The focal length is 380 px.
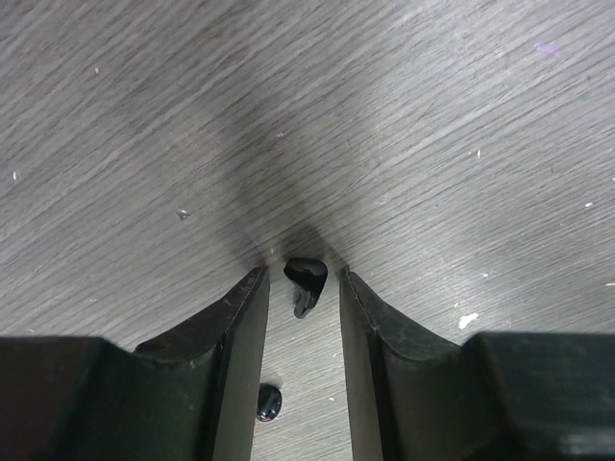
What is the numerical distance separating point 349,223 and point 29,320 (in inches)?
5.57

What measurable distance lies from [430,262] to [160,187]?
0.342 ft

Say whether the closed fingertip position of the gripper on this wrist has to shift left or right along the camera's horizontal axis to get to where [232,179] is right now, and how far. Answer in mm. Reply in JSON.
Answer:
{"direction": "left", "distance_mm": 23}

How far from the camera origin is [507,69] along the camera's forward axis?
0.109 meters

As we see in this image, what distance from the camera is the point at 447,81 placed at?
11.0 centimetres

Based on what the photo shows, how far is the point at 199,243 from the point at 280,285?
0.036 metres

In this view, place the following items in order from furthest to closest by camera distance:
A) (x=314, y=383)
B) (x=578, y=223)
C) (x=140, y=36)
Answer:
(x=314, y=383)
(x=578, y=223)
(x=140, y=36)

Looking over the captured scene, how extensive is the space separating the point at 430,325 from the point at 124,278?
0.132 meters

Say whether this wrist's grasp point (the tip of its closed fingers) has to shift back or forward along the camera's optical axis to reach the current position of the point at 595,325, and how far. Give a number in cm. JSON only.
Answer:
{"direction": "forward", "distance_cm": 2.6}

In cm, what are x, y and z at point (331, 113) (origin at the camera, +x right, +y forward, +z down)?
(0.7, 11.4, -3.6)

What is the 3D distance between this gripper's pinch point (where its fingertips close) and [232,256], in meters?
0.028

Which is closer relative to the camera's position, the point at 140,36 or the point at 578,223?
the point at 140,36

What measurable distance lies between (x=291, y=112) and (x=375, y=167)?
3.3cm

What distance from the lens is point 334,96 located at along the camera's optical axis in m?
0.112

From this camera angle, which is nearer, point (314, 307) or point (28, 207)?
point (28, 207)

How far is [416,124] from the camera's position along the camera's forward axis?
0.117 meters

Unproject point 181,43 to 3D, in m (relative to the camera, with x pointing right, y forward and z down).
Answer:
(-0.034, 0.102, -0.051)

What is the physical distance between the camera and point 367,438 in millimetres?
80

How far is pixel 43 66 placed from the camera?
10.4 centimetres

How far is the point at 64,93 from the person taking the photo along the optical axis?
10.8 centimetres

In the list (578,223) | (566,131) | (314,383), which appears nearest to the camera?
(566,131)

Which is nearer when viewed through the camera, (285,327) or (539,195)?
(539,195)

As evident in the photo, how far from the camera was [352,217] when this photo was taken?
13.6 cm

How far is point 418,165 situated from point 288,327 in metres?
0.090

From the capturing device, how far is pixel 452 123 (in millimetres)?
118

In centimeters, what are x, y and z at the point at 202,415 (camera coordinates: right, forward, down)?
(-1.7, 6.1, 3.0)

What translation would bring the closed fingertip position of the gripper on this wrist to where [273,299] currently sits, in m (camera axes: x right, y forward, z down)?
(-0.012, 0.008, 0.011)
